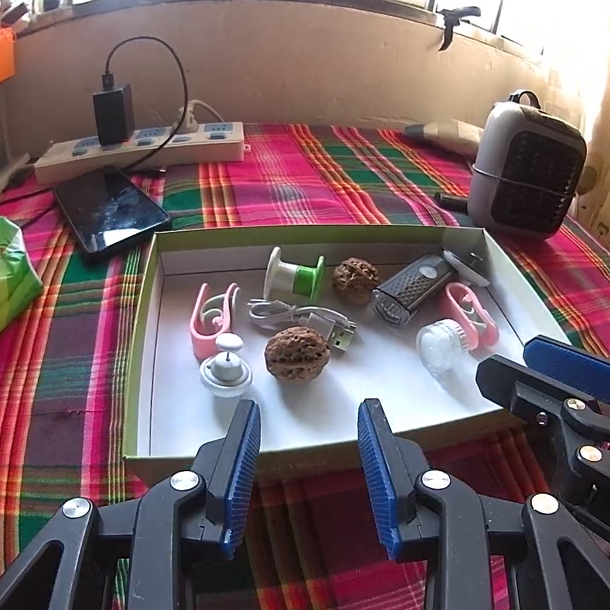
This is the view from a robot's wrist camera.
**Camera stays still; the pink plastic clip at (x=213, y=313) moves. Right or left to be horizontally centred?**
right

**Based on the image, is the walnut at (x=296, y=353) less than 1 centimetre across?**
no

**The spot occupied by the pink plastic clip at (x=213, y=313) is where the walnut at (x=296, y=353) needs to end up; what move in the camera's left/right, up/down and forward/back directions gets it there?**
left 4.6 centimetres / up 1.9 centimetres / forward 2.5 centimetres

